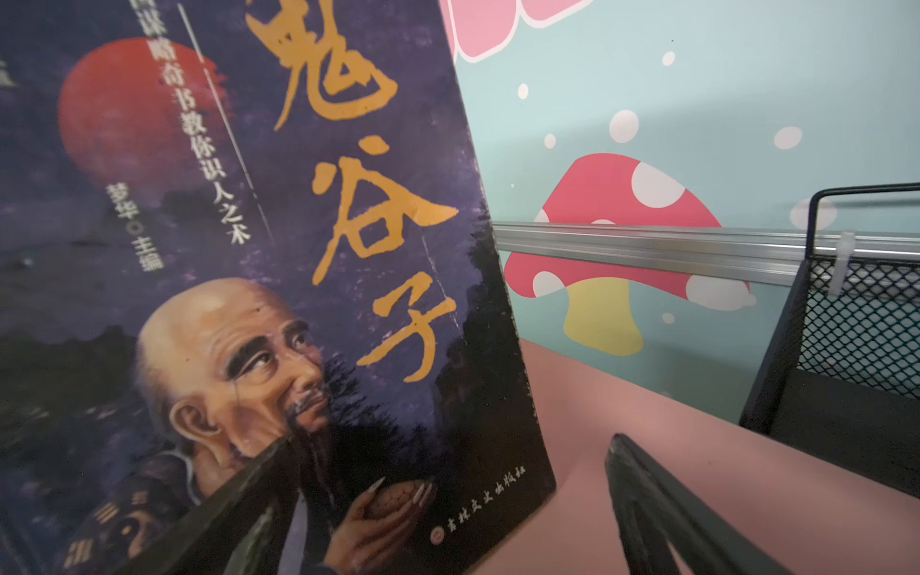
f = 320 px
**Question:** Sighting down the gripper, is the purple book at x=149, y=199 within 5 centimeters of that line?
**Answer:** No.

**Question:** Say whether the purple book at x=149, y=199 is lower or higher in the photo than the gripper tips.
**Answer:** Higher.

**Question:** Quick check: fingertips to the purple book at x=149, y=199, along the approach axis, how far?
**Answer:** 1.5 centimeters.

